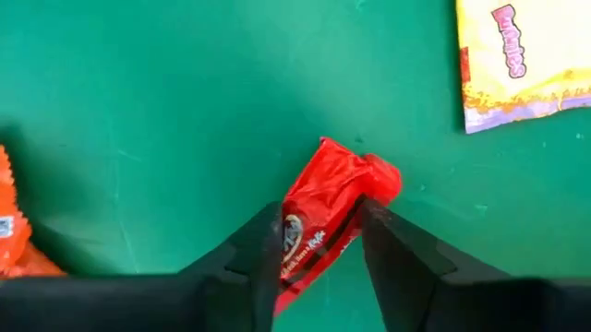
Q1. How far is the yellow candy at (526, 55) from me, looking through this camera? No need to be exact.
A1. Around 0.10 meters.

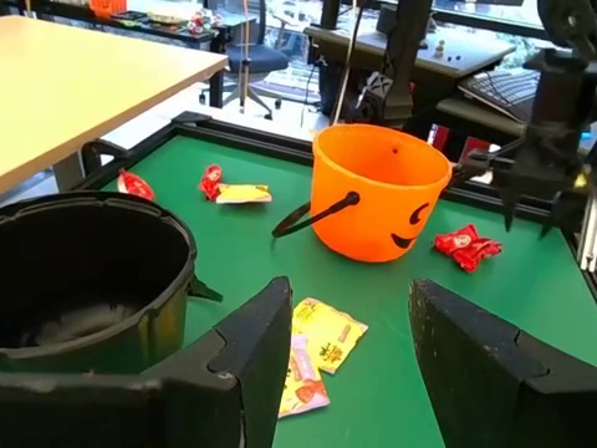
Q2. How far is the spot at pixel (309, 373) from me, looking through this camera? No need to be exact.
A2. Around 0.38 meters.

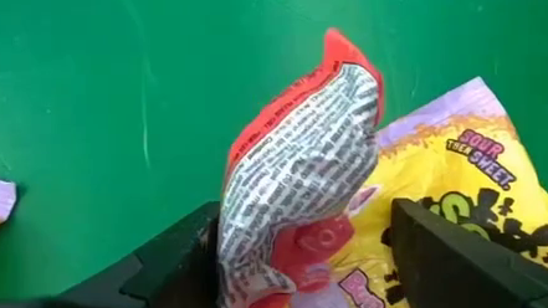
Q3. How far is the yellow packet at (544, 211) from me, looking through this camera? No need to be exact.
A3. Around 0.09 meters.

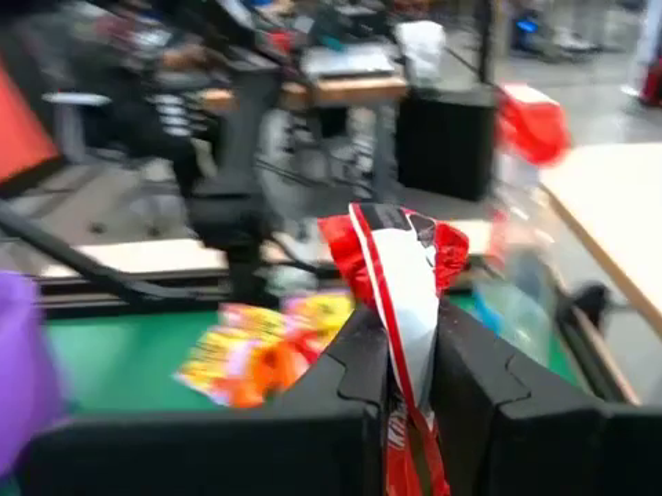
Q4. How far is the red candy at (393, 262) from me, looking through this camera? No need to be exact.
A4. Around 0.09 meters.

